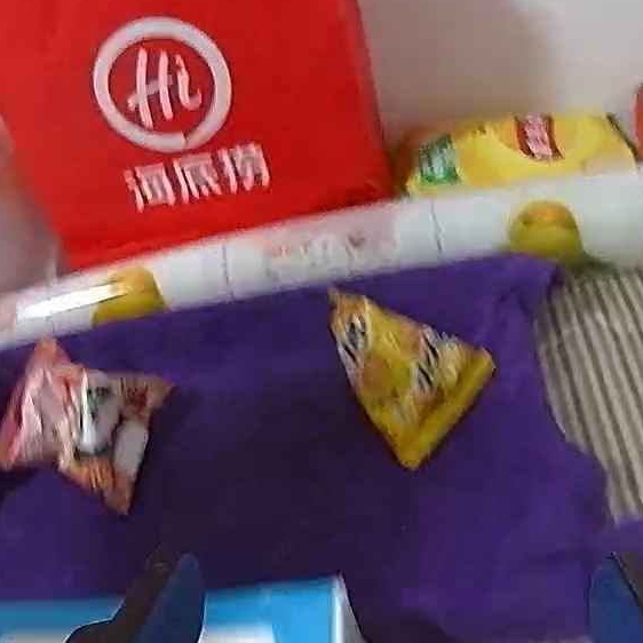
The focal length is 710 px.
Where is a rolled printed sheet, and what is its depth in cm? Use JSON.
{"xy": [498, 236], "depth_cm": 38.8}
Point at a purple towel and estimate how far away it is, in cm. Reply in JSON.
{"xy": [269, 505], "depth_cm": 33.1}
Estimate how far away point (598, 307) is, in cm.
40.4
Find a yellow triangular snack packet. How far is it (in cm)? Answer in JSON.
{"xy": [412, 382], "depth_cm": 33.6}
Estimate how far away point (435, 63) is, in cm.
47.8
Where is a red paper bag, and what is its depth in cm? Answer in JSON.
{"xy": [166, 58], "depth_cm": 35.2}
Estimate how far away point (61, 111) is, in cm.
37.0
